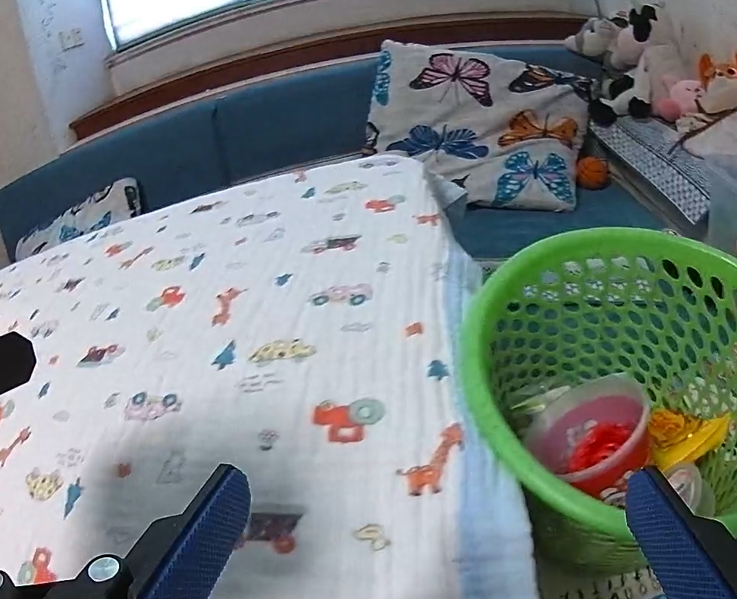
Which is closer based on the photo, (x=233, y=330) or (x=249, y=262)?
(x=233, y=330)

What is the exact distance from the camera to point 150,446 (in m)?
0.28

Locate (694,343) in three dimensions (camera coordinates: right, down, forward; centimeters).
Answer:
(29.8, 3.6, 35.2)

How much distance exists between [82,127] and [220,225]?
61.08 inches

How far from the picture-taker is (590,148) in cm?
117.5

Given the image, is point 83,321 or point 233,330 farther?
point 83,321

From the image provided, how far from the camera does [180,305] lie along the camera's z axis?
417 mm

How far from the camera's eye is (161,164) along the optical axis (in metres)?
1.34

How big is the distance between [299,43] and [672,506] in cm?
169.5

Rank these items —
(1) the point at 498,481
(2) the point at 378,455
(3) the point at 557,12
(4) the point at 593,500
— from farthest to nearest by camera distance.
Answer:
(3) the point at 557,12 → (2) the point at 378,455 → (1) the point at 498,481 → (4) the point at 593,500

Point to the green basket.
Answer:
(650, 380)

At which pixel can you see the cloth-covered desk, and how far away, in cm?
[282, 334], 35.1 cm

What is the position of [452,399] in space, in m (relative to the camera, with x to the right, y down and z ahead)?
(0.049, 0.058, 0.267)

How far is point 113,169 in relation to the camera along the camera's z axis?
53.16 inches

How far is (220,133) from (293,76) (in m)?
0.27

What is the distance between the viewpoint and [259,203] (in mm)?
577

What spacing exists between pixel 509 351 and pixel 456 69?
998 millimetres

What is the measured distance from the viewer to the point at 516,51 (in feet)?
3.83

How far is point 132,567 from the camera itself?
0.224 feet
